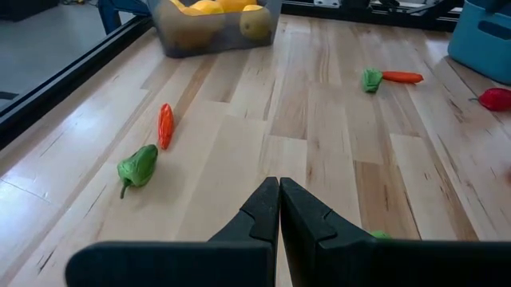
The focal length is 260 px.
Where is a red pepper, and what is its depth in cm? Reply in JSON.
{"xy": [493, 100], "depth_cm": 31.3}
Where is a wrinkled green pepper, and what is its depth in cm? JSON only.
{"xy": [136, 167], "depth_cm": 20.1}
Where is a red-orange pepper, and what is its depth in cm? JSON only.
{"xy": [165, 120], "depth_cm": 25.9}
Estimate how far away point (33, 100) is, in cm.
25.8
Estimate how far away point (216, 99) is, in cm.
30.6
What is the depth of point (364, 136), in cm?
27.2
